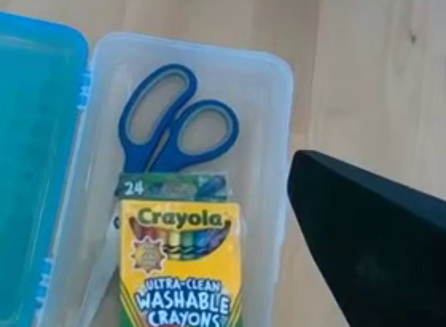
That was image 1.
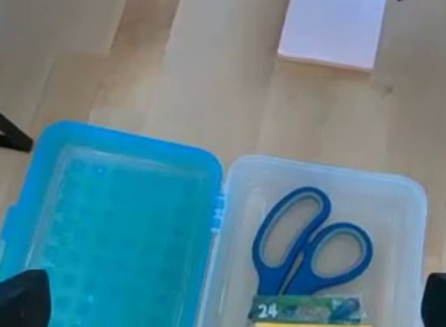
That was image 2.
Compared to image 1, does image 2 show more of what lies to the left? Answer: yes
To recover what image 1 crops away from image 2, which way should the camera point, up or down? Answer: up
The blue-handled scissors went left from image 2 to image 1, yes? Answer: yes
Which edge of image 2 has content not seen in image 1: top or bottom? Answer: top
